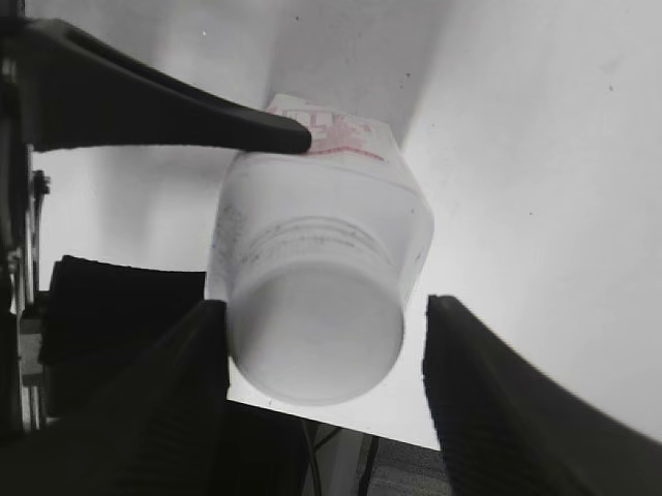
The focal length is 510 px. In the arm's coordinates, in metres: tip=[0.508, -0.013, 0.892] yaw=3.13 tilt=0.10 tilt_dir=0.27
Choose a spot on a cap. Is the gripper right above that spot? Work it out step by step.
Cap: pixel (317, 332)
Spot straight below the gripper: (328, 335)
Offset right in the image ≈ -0.002 m
Offset up in the image ≈ 0.009 m
Image right, in the arm's axes = (cos(yaw), sin(yaw)) = (cos(3.13), sin(3.13)) = (-1.000, 0.012)
Image up, in the arm's axes = (-sin(yaw), cos(yaw)) = (-0.012, -1.000)
Move = offset right × image right + offset up × image up = -0.002 × (-1.000, 0.012) + 0.009 × (-0.012, -1.000) = (0.002, -0.009) m
Goal = tip + move = (0.508, -0.013) + (0.002, -0.009) = (0.510, -0.022) m
Distance to move = √(0.002² + (-0.009)²) = 0.009 m
Lined up (within 0.02 m)? 0.009 < 0.02, so yes
